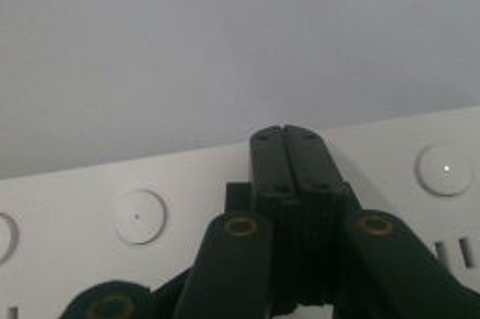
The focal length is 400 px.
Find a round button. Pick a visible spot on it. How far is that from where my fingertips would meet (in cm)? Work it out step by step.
Where the fingertips would meet: pixel (270, 158), depth ≈ 11.2 cm
Round button: pixel (445, 171), depth ≈ 10.8 cm
Forward = object depth − fingertip depth = 10.8 − 11.2 = -0.4 cm
Right of the fingertips ≈ 4.7 cm
Down from the fingertips ≈ 0.3 cm
Straight-line distance = √(forward² + right² + down²) = √((-0.4)² + 4.7² + 0.3²) = 4.7 cm
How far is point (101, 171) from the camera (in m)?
0.115
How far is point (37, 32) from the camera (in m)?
0.161
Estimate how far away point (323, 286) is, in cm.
7.3
